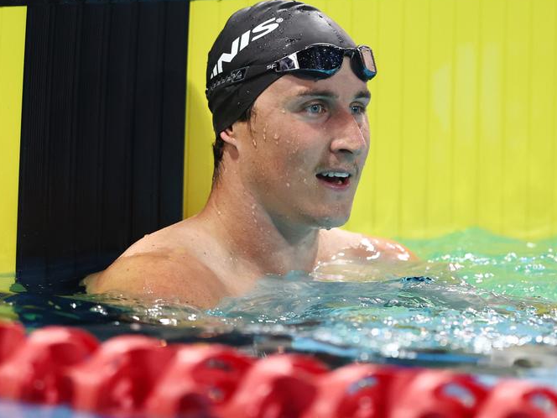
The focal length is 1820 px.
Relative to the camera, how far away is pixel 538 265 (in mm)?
8348

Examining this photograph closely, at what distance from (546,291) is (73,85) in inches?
136

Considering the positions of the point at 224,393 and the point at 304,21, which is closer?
the point at 224,393

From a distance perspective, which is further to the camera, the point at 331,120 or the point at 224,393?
the point at 331,120

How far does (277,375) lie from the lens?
11.3ft

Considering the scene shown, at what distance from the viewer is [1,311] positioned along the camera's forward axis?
558 cm

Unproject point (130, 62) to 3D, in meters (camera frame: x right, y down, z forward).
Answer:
(-0.81, -0.80, 10.02)

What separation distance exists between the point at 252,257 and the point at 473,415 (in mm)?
3251

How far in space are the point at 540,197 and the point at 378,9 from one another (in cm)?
140

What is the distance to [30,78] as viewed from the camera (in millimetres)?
9812

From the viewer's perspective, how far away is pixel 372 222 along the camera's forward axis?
10.2 meters

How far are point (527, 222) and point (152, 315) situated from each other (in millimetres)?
5084

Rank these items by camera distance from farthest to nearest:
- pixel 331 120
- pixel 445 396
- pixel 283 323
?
1. pixel 331 120
2. pixel 283 323
3. pixel 445 396

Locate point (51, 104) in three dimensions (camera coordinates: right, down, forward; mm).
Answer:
(-1217, -560, 9779)

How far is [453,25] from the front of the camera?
33.2ft

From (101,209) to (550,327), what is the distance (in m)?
5.03

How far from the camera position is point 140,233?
9898 millimetres

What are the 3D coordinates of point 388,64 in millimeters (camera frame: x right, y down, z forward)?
(619, -812, 10216)

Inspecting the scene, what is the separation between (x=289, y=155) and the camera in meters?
6.30

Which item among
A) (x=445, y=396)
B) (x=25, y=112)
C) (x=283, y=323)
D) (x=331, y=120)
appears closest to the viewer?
(x=445, y=396)

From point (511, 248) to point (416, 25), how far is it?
1.50m

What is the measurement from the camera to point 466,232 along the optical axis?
32.5ft

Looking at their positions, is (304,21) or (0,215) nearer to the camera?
(304,21)
